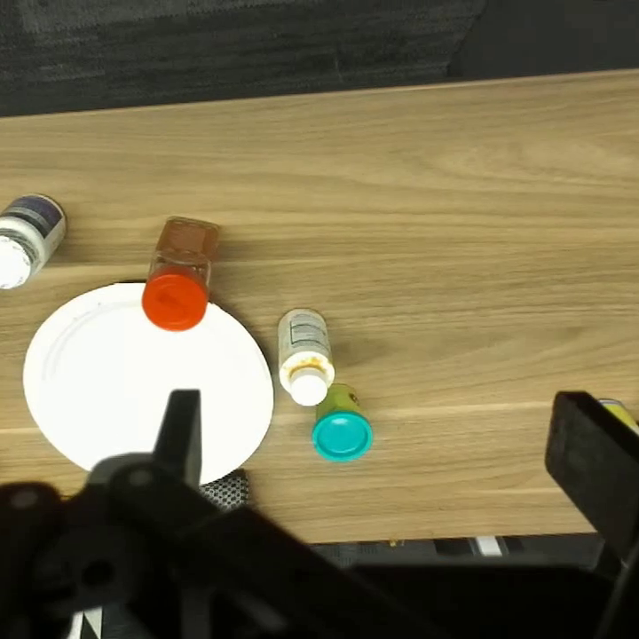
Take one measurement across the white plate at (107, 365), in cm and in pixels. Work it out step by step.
Actual size ≈ 21.6 cm
Edges: (24, 367), (273, 394)
Apparent size = √((273 − 24)² + (394 − 367)²) = 250 px
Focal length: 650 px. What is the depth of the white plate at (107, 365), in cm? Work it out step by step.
Distance = focal length × actual size ÷ apparent size = 650 × 21.6 ÷ 250 = 56.2 cm
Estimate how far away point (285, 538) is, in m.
0.09
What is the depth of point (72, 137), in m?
0.48
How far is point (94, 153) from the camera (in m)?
0.49
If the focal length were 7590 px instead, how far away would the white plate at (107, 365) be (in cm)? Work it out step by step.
Distance = focal length × actual size ÷ apparent size = 7590 × 21.6 ÷ 250 = 655.8 cm
